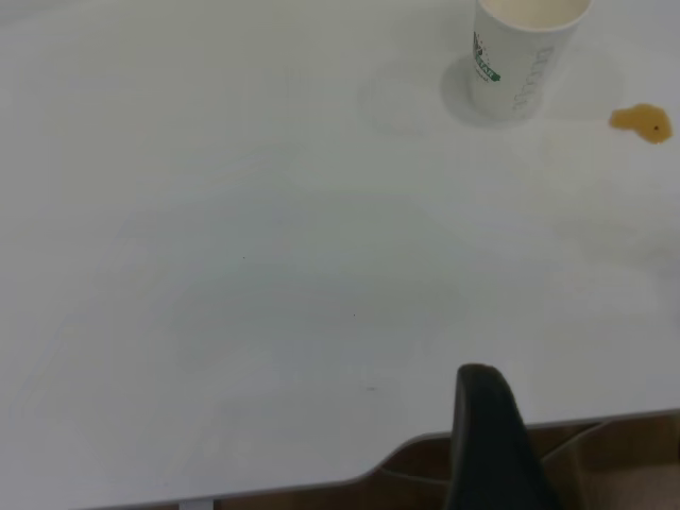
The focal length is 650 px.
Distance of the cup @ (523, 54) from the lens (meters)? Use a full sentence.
The cup @ (523, 54) has a depth from the camera of 0.503 meters.
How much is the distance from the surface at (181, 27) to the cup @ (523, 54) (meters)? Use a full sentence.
A straight line from the surface at (181, 27) to the cup @ (523, 54) would be 0.339 meters long.
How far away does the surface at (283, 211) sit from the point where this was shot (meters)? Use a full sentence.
The surface at (283, 211) has a depth from the camera of 0.551 meters.
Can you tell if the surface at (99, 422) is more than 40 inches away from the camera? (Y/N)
N
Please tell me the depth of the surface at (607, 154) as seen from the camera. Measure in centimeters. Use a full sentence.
The surface at (607, 154) has a depth from the camera of 57.3 centimeters.
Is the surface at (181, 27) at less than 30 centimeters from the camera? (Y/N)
N
